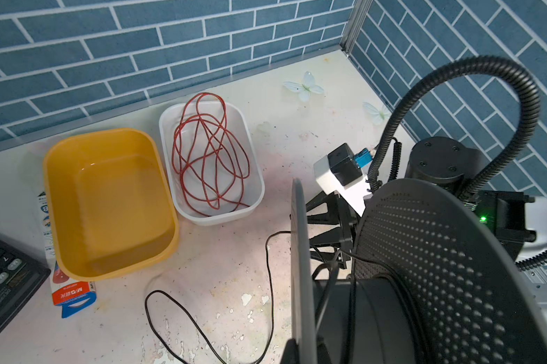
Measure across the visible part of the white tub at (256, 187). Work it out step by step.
True size ~ 25.9 cm
Edge pixels: (191, 99), (227, 221)
Size in the image = sqrt((227 - 191)**2 + (221 - 99)**2) = 127 px
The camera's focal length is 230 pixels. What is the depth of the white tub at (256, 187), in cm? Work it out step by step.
Distance from the camera = focal length * true size / size in the image = 230 * 25.9 / 127 = 46.9 cm
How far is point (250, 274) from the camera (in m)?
0.462
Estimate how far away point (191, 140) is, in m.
0.520
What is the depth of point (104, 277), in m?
0.346
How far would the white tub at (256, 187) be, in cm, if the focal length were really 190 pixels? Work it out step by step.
Distance from the camera = focal length * true size / size in the image = 190 * 25.9 / 127 = 38.7 cm
